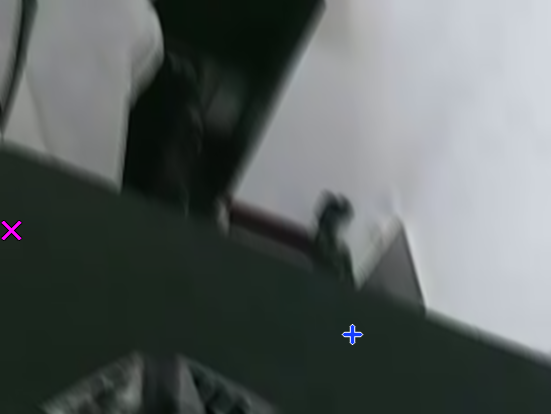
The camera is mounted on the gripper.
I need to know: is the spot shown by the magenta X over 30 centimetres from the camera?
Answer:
Yes.
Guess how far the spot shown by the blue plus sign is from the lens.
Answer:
50.2 centimetres.
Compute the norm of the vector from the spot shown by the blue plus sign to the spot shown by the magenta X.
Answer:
21.6 centimetres.
